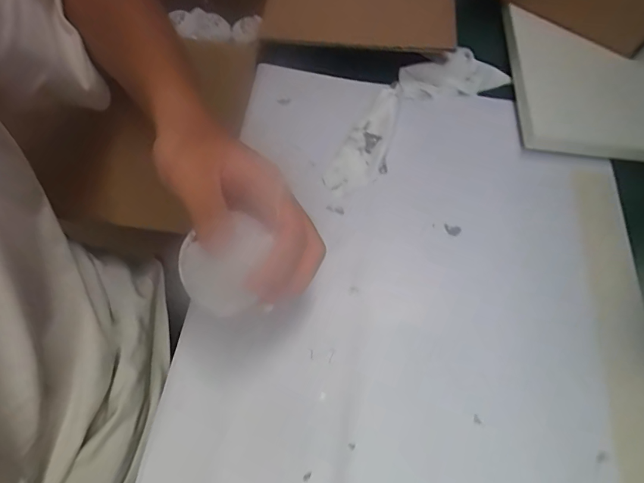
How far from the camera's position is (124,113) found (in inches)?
13.90

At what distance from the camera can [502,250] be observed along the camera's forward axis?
1.188ft

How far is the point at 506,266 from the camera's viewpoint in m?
0.364

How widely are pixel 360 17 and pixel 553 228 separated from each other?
43.4cm

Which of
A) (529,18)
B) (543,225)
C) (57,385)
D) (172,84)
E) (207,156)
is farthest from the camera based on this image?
(529,18)

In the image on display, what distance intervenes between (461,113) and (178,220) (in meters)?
0.297

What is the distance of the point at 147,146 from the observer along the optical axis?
364 millimetres

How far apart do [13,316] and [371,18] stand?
1.856ft

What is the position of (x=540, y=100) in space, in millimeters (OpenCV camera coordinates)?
(296, -190, 526)

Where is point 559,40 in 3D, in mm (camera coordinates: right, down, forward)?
(251, -212, 411)

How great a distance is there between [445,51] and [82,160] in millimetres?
364

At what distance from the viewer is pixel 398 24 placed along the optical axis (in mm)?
498

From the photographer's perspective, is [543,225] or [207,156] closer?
[207,156]

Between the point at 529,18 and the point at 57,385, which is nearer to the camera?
the point at 57,385

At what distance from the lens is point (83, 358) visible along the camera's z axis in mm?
338

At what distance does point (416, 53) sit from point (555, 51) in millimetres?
172

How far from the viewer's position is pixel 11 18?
0.250 m

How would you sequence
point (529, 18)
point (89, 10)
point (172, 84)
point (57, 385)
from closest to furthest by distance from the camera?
point (172, 84)
point (89, 10)
point (57, 385)
point (529, 18)

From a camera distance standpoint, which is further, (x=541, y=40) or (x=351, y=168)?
(x=541, y=40)

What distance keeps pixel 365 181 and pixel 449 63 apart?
0.161 meters

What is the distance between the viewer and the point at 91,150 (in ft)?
1.211

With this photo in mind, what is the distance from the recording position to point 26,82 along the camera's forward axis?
0.879 feet

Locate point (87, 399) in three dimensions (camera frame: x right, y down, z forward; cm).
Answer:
(-20.2, 13.6, 33.5)
